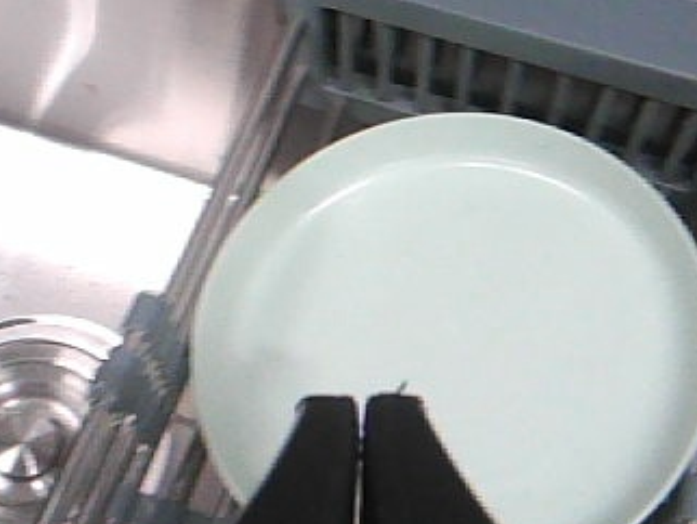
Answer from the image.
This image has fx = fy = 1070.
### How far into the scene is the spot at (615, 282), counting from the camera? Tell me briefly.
0.379 m.

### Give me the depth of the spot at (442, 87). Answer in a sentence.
Its depth is about 0.435 m.

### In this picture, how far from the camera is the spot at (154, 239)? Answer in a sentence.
It's roughly 0.559 m from the lens.

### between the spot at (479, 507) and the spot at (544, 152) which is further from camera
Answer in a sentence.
The spot at (544, 152) is the more distant one.

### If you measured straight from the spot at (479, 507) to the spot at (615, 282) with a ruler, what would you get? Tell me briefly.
approx 0.299 m

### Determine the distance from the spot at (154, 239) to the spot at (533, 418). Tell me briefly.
About 0.264 m apart.

